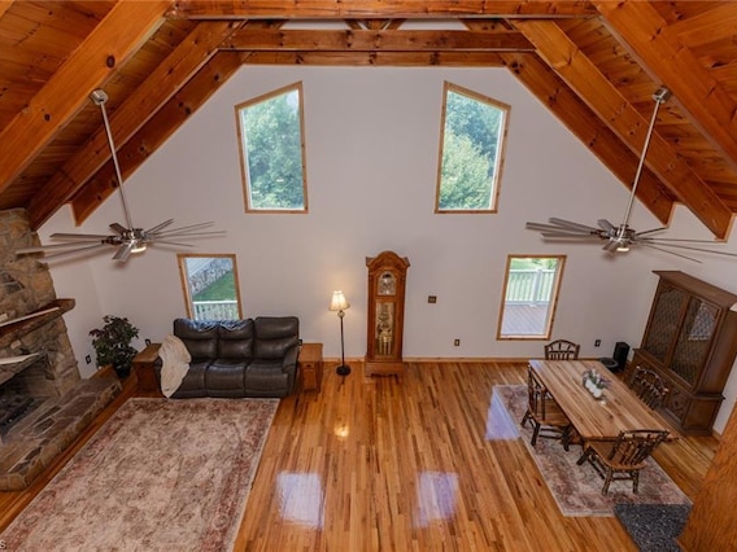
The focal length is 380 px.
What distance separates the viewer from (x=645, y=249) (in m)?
6.06

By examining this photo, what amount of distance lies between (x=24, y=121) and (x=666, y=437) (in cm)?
657

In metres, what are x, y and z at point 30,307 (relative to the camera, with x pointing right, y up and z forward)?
(-4.50, -0.42, 5.00)

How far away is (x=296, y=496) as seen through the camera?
4.12 m

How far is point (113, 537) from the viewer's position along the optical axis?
366 centimetres

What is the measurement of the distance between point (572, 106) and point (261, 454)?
6156 mm

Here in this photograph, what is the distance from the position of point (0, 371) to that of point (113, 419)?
141 centimetres

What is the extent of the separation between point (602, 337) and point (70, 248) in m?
8.58

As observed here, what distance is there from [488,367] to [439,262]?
2098 mm

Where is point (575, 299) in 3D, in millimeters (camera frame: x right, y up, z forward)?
(3478, -403, 6376)

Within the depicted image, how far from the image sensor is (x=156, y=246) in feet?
19.7

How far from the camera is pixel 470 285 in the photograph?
246 inches

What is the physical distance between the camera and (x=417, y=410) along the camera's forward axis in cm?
551

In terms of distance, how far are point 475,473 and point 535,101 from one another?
195 inches

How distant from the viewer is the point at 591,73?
408cm

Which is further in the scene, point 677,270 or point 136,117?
point 677,270

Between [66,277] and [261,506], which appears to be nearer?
[261,506]

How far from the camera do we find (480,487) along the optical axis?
4.27 metres

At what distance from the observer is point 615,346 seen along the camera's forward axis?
657cm

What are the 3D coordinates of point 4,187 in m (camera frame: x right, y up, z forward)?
(-3.25, 0.79, 3.35)

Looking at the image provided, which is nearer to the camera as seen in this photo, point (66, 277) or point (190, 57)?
point (190, 57)
